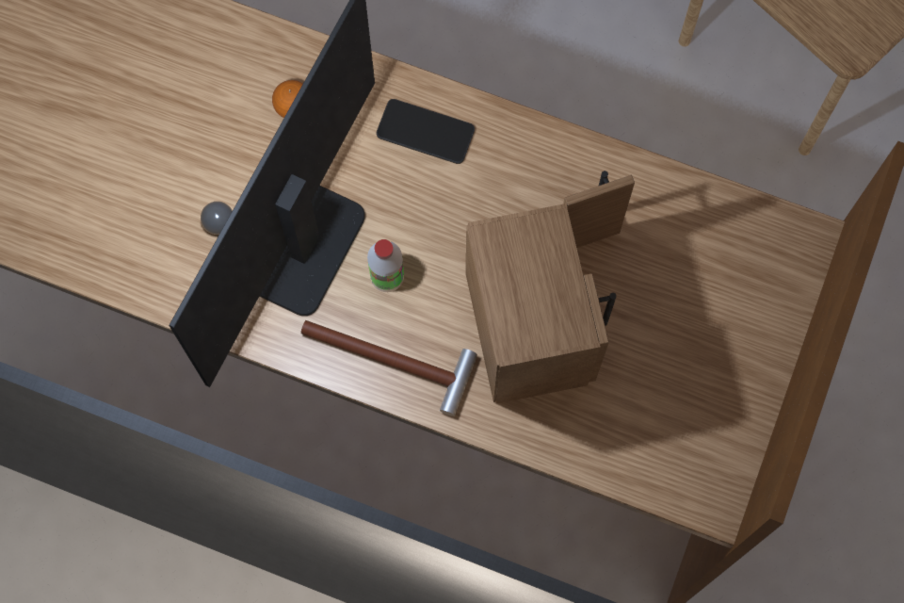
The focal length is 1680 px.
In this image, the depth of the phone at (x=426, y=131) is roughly 2.9 metres.
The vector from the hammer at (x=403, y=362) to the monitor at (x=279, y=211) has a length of 0.3 metres.
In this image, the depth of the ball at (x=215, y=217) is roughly 2.8 metres.
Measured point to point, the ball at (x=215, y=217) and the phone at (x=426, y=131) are 0.4 metres apart.
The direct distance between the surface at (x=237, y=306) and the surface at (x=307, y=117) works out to 0.3 metres.
